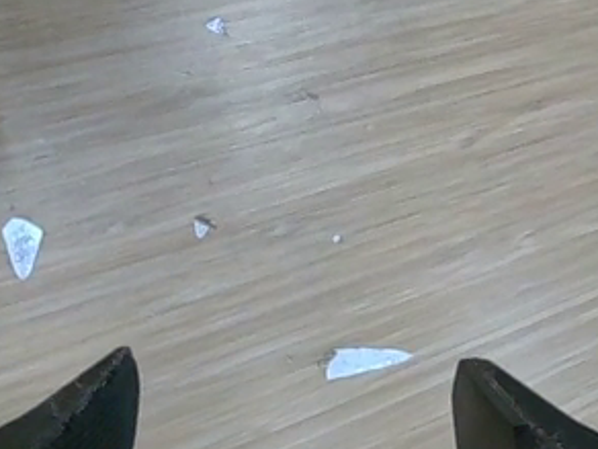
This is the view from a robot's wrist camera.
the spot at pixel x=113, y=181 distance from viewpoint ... 0.202 m.
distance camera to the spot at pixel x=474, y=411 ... 0.128 m.
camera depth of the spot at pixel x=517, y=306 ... 0.301 m.
